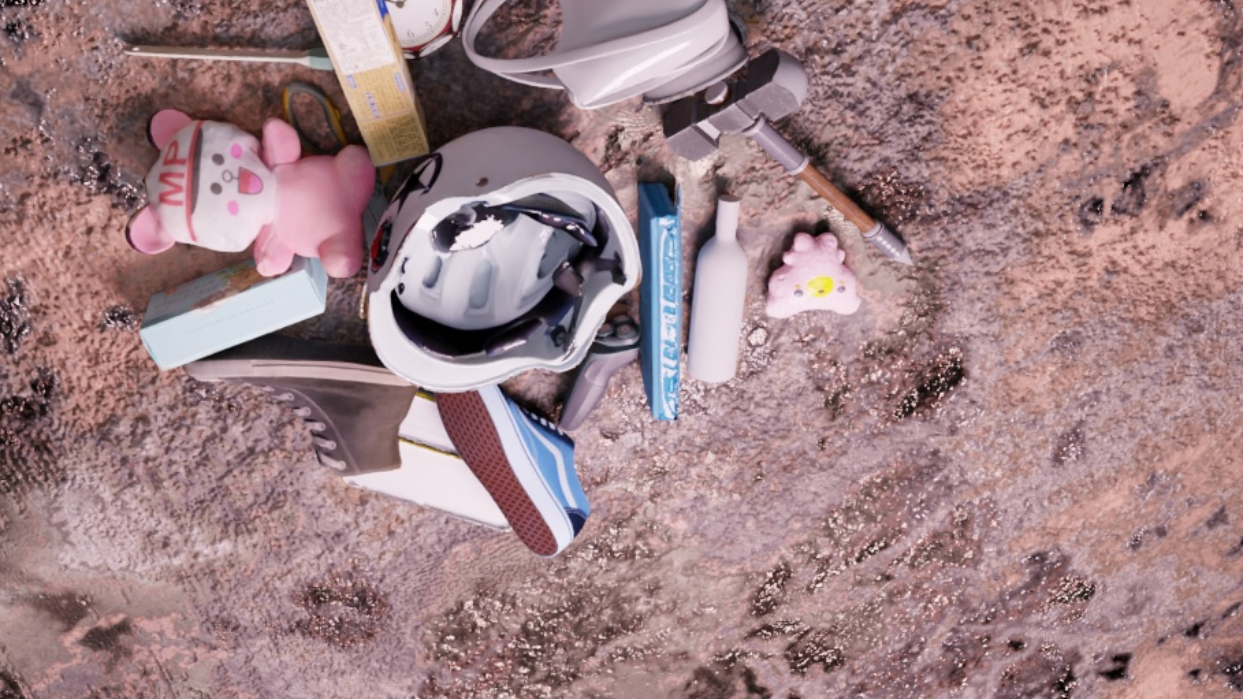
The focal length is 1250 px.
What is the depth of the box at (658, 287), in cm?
126.0
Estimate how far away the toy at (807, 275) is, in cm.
129.1
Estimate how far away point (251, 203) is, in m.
1.103
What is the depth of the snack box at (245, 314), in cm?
121.0
